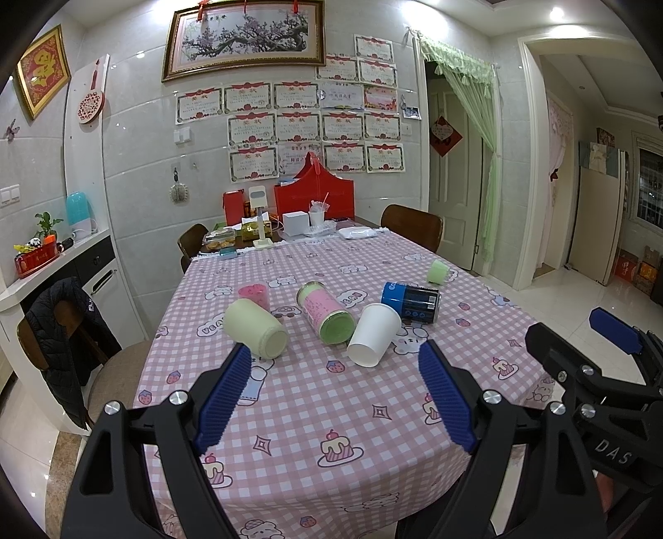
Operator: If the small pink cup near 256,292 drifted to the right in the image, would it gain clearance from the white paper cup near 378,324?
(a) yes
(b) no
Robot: b
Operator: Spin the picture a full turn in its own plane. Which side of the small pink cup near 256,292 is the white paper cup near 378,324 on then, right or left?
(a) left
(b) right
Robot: b
